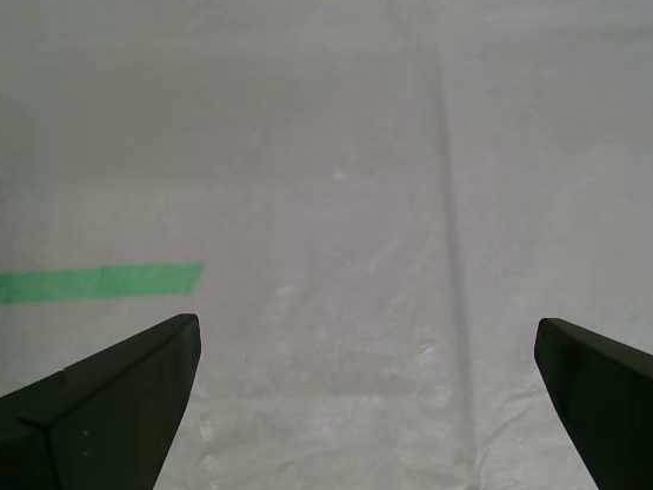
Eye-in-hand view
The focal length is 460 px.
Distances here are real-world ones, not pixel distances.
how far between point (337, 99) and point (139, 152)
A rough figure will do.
0.13m
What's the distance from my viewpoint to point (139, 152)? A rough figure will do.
0.29m
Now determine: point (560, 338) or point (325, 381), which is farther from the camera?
Point (325, 381)
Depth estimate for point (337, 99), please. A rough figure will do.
0.30m
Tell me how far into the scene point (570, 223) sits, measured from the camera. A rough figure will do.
0.30m
